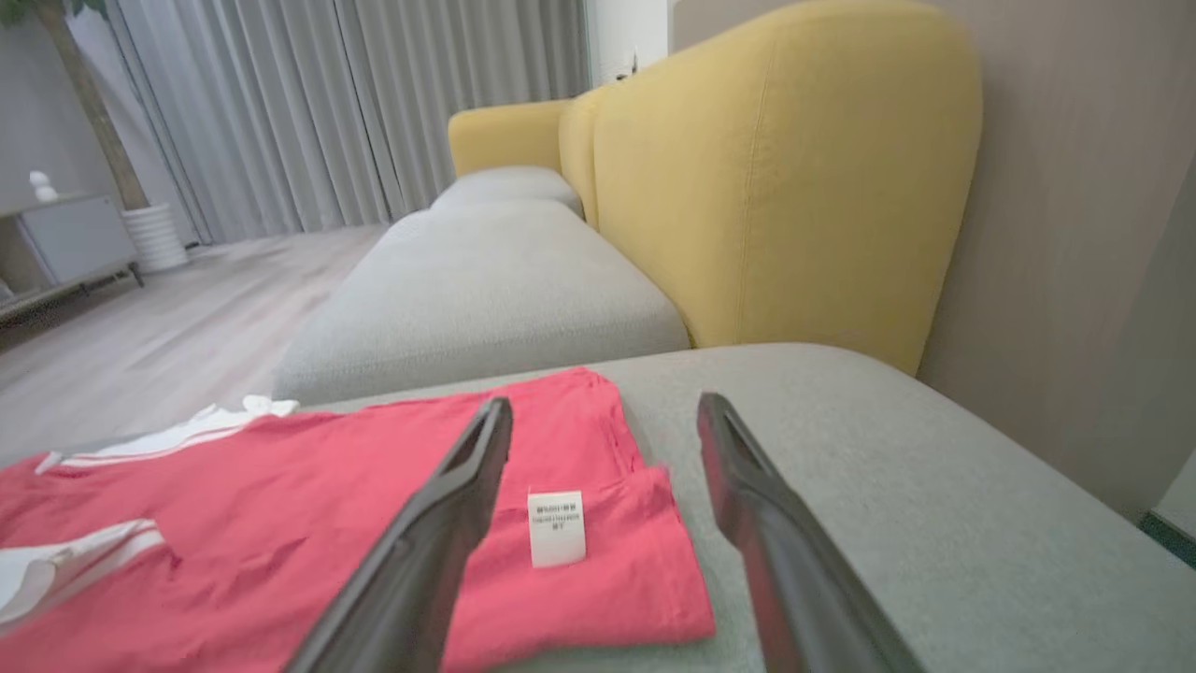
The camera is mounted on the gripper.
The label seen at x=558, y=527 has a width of 2.6 cm.
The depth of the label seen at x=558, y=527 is 21.4 cm.
